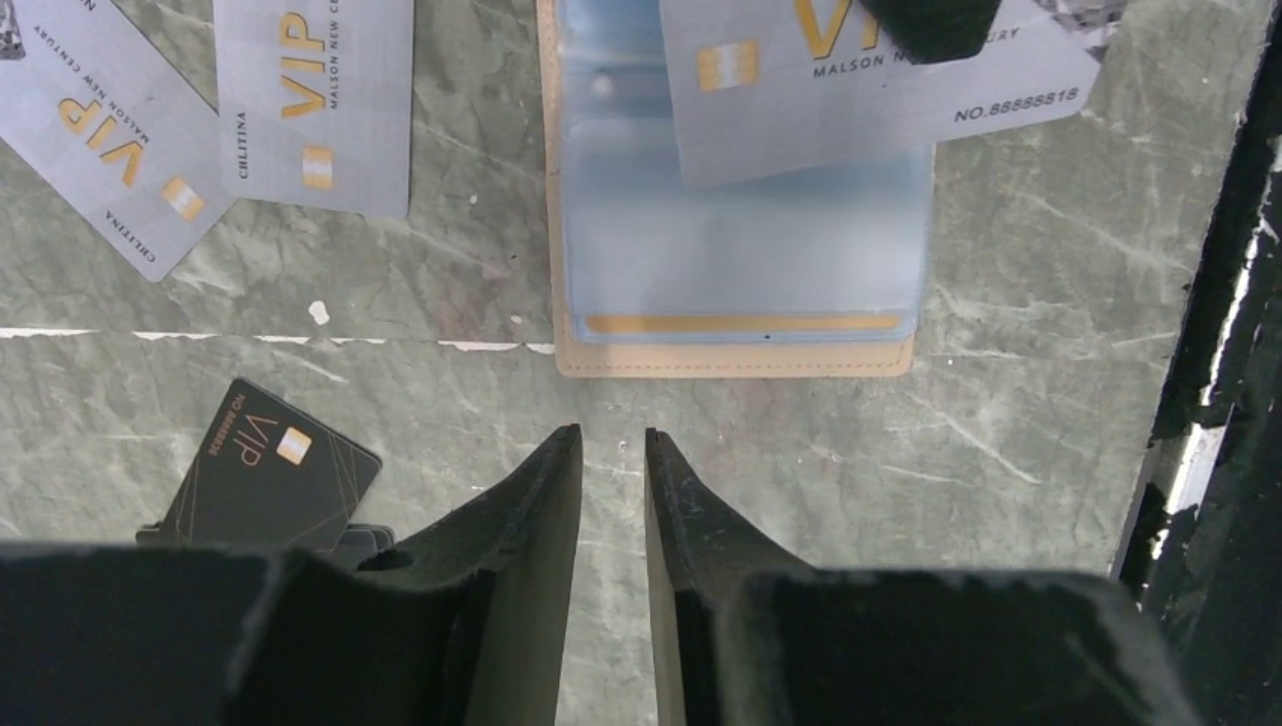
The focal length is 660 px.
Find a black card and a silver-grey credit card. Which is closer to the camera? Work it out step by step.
Black card: pixel (281, 475), depth ~ 21.5 cm
Silver-grey credit card: pixel (313, 53), depth ~ 17.5 cm
Comparison: 17.5 < 21.5
Closer to the camera: silver-grey credit card
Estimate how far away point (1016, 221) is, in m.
0.180
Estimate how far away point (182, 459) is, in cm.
21.7
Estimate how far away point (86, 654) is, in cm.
3.1
